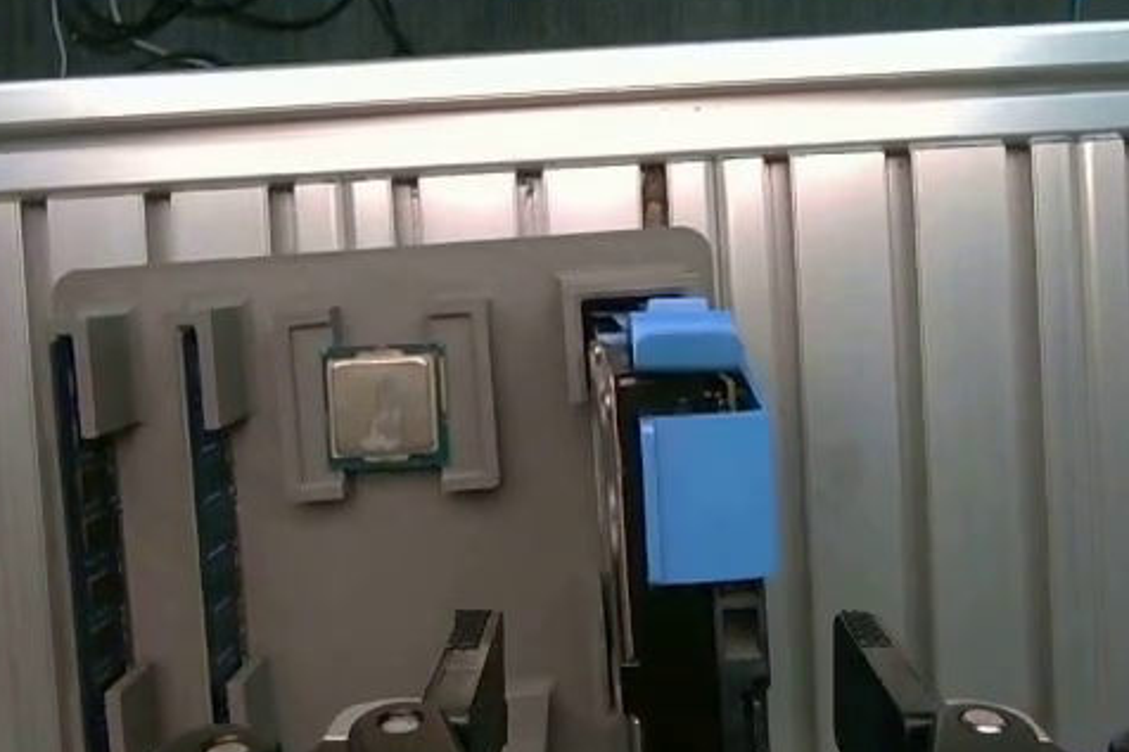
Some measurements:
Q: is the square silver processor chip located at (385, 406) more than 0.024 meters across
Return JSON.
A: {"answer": true}
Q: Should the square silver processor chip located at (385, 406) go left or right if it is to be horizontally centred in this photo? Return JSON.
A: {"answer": "right"}
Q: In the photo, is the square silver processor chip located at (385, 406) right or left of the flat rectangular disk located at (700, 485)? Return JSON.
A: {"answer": "left"}
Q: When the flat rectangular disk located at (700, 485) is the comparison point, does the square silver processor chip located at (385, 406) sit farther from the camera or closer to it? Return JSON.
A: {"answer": "farther"}
